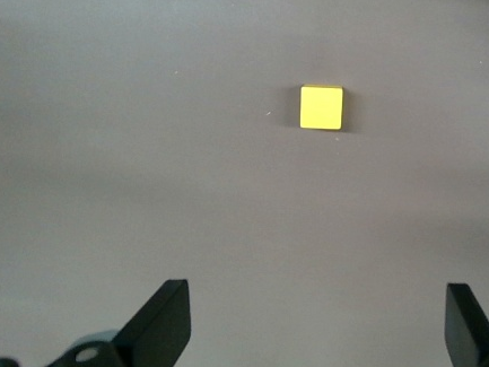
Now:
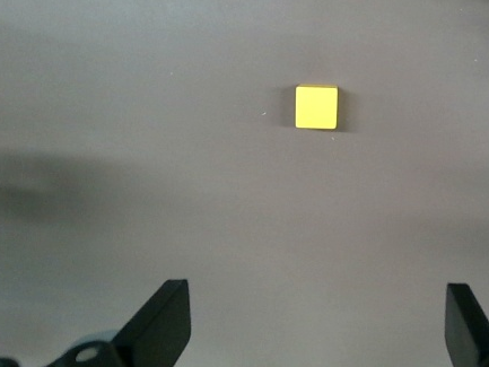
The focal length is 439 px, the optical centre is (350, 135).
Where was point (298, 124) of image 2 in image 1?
[303, 125]
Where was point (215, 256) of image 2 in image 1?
[217, 256]
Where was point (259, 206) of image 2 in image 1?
[262, 205]
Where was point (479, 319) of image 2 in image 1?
on the gripper
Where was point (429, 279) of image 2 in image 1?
[430, 279]
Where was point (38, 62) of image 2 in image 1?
[43, 60]
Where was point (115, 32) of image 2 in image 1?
[120, 30]
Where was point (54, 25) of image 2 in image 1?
[60, 23]
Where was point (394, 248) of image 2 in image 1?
[397, 250]
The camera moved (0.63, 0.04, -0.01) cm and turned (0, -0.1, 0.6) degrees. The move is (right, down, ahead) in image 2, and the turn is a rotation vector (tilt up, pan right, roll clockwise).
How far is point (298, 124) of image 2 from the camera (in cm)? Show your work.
Same point in image 1: (303, 125)
Lens distortion: small
With the camera's turn undone = (303, 125) rotated by (0, 0.1, -0.6) degrees = (304, 125)
Shift in x = 304 - 298 = 6 px, too small to triangulate
Estimated depth ≈ 53.0 cm
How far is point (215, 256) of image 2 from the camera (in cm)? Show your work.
Same point in image 1: (217, 256)
Lens distortion: small
With the camera's turn undone = (217, 256) rotated by (0, 0.1, -0.6) degrees = (219, 257)
Shift in x = 219 - 215 = 4 px, too small to triangulate
Estimated depth ≈ 61.7 cm
